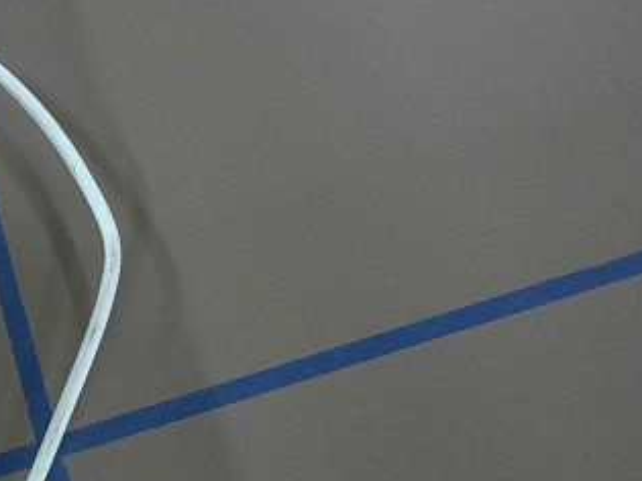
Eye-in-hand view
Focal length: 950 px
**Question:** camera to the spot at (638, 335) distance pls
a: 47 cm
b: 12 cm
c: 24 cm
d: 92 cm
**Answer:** a

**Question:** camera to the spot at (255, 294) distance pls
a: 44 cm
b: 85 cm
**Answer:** a

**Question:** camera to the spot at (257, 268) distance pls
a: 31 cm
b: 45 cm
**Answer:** b

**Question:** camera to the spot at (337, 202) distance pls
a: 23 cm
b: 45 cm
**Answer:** b

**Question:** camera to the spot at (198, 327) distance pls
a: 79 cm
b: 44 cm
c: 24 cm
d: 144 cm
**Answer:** b

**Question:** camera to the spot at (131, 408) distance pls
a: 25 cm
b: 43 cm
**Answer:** b

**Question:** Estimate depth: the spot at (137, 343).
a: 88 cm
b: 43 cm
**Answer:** b

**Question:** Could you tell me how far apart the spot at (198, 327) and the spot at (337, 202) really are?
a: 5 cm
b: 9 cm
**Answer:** b

